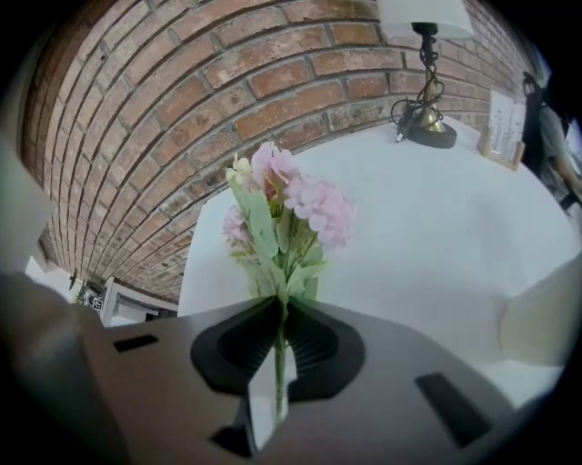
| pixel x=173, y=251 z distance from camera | 45 centimeters |
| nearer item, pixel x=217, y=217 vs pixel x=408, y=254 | pixel x=408, y=254 |
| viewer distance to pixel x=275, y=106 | 20 centimeters |
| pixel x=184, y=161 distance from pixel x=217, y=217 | 15 centimeters |
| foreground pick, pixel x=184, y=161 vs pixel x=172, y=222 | pixel x=184, y=161 |
